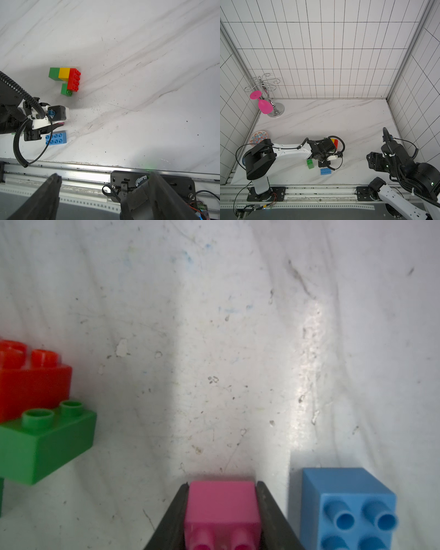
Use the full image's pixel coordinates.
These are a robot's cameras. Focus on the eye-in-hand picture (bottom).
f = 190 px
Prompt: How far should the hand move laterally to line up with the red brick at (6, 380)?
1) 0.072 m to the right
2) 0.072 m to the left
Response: 2

